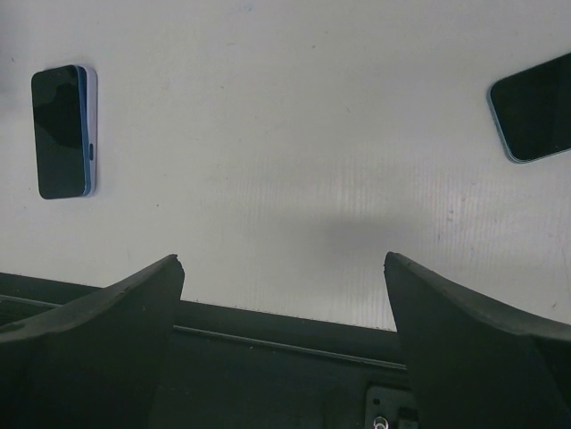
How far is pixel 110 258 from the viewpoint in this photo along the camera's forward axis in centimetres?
39.8

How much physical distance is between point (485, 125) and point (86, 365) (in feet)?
1.045

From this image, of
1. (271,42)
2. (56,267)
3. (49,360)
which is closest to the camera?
(49,360)

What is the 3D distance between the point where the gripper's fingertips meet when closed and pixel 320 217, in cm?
19.1

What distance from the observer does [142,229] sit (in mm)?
386

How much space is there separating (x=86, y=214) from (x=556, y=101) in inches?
18.87

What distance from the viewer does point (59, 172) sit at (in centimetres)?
40.1

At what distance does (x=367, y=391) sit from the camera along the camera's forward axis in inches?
12.67

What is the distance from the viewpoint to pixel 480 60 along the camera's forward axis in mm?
284

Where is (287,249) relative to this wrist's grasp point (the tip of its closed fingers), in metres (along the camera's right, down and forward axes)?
(0.004, 0.013, 0.195)

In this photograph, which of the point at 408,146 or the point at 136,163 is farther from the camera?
the point at 136,163

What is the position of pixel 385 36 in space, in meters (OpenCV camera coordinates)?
(0.091, -0.165, 0.306)

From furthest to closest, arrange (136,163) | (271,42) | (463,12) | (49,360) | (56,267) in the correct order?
1. (56,267)
2. (136,163)
3. (271,42)
4. (463,12)
5. (49,360)

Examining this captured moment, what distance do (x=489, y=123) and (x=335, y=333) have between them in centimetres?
23.3

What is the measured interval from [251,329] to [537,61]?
0.351 metres

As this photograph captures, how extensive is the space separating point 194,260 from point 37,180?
0.784 ft

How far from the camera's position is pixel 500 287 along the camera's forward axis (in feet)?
0.961

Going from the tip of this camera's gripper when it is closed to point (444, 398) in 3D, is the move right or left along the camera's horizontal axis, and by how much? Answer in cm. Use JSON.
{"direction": "right", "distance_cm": 4.5}

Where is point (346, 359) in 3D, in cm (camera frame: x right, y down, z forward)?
(5.9, 13.6, 32.9)

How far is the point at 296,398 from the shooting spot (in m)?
0.342

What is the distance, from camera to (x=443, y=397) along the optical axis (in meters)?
0.092

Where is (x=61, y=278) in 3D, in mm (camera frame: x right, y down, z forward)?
(-276, 73, 417)

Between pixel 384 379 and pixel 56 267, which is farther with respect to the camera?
pixel 56 267

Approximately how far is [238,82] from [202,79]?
4.3 centimetres

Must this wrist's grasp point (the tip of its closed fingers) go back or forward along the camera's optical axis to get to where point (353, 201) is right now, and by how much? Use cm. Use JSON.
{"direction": "forward", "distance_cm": 17.4}

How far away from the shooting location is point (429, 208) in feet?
0.987

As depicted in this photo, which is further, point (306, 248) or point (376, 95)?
point (306, 248)
